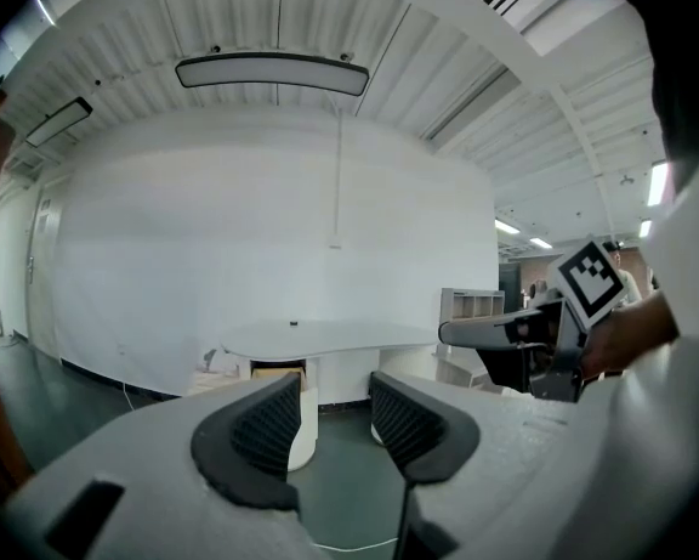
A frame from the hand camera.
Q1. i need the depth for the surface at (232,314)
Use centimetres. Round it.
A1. 108 centimetres

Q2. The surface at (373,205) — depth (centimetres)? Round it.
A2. 143 centimetres

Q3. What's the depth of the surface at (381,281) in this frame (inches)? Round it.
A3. 56 inches

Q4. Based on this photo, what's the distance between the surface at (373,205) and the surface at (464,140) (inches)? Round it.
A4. 59 inches

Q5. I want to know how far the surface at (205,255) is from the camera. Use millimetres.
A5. 1041 millimetres

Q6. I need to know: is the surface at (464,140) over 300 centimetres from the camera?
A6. nope

